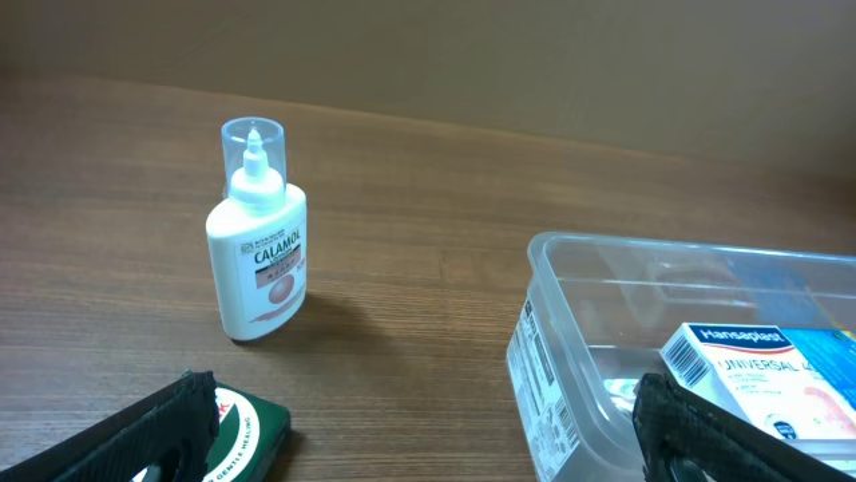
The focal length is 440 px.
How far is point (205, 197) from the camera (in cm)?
38.9
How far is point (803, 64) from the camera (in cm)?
56.9
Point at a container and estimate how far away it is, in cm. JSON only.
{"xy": [617, 289], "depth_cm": 28.9}
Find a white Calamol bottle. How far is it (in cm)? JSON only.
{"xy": [257, 221], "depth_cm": 22.9}
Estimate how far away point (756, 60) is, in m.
0.563
